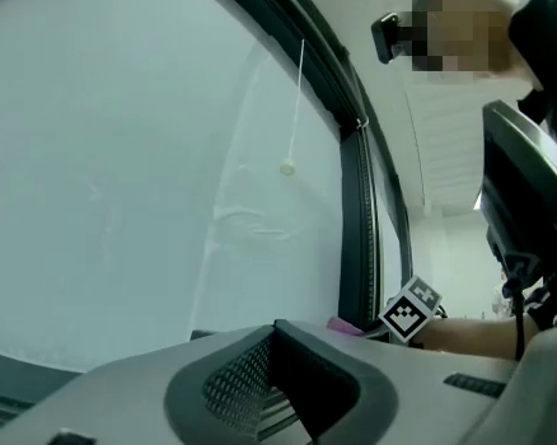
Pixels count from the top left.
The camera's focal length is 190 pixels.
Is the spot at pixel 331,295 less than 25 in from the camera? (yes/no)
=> yes
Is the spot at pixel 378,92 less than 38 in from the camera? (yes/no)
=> no
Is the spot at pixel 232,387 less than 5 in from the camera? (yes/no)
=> yes
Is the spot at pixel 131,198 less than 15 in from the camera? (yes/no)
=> yes
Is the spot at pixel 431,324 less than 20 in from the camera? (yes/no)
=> yes
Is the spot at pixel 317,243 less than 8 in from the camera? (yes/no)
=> no
